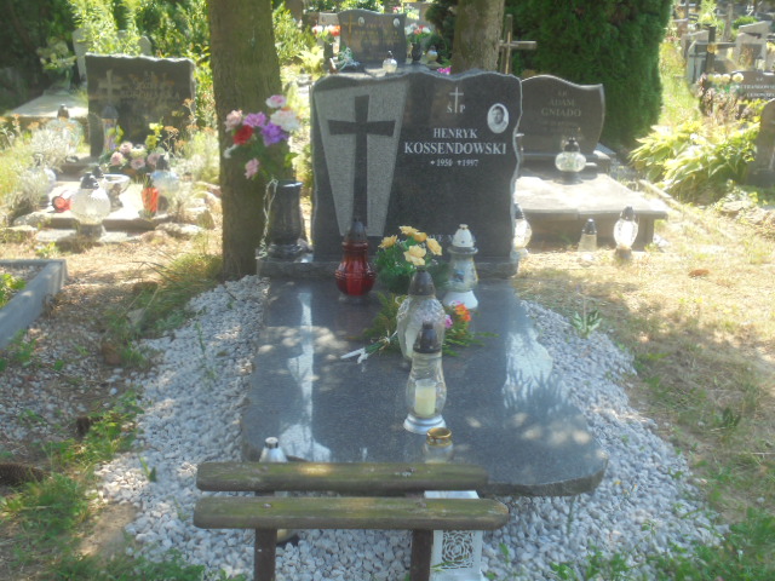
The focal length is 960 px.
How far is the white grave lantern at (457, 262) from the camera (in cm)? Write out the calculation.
Edge pixels: (465, 224), (456, 305)
Actual size ≈ 30.3 cm
Size in the image = sqrt((465 - 456)^2 + (305 - 224)^2) = 81 px
Distance = focal length * actual size / size in the image = 960 * 30.3 / 81 = 359.1 cm
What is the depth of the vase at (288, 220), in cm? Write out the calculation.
Edge pixels: (285, 181), (285, 259)
Actual size ≈ 32.1 cm
Size in the image = 259 - 181 = 78 px
Distance = focal length * actual size / size in the image = 960 * 32.1 / 78 = 395.1 cm
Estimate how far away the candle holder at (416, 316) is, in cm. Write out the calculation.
Edge pixels: (421, 266), (440, 344)
Actual size ≈ 24.9 cm
Size in the image = sqrt((440 - 421)^2 + (344 - 266)^2) = 80 px
Distance = focal length * actual size / size in the image = 960 * 24.9 / 80 = 298.8 cm
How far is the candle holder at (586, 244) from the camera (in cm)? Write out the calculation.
Edge pixels: (588, 218), (588, 265)
Actual size ≈ 25.7 cm
Size in the image = 265 - 218 = 47 px
Distance = focal length * actual size / size in the image = 960 * 25.7 / 47 = 524.9 cm
